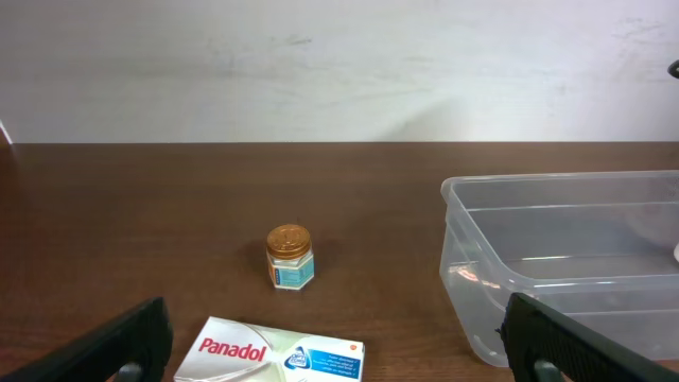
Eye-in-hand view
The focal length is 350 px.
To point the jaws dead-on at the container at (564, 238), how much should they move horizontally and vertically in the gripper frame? The gripper should go 0.231 m right and 0.125 m down.
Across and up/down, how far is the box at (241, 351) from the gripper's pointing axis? The alignment correction needed for the box at (241, 351) in the end effector's frame is 0.068 m left and 0.132 m down.
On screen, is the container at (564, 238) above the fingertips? Yes.
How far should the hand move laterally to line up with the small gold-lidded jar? 0.046 m left or so.
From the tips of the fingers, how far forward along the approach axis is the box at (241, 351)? Roughly 0.094 m ahead of the tips.
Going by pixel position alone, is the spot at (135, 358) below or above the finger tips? In the photo, the spot at (135, 358) is below the finger tips.
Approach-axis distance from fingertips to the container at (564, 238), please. Something like 0.225 m.
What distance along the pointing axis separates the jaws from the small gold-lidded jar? Still 0.188 m.
